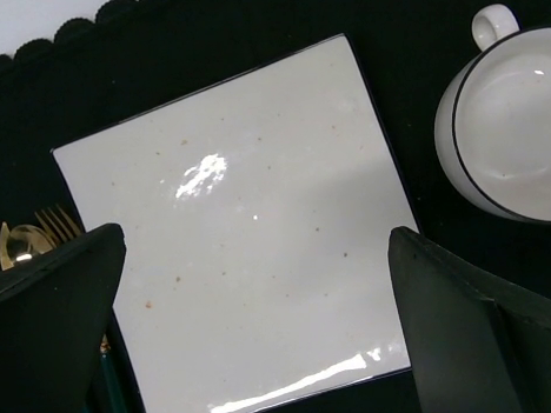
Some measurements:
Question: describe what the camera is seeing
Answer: A white square plate sits on a black cloth between two dark gripper fingers, with a white handled cup or bowl to the right and gold-colored cutlery to the left.

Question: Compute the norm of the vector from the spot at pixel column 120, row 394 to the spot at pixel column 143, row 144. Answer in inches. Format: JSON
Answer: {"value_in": 7}

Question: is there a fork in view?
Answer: Yes, a gold-colored fork is partly visible on the left.

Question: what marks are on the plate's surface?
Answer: Small scattered brownish specks

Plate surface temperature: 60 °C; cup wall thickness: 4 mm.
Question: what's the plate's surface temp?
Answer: The plate's surface temperature is 60 °C.

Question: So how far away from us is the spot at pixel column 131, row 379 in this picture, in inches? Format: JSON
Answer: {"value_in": 13}

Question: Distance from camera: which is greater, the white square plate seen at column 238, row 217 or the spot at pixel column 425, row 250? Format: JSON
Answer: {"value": "white square plate seen at column 238, row 217"}

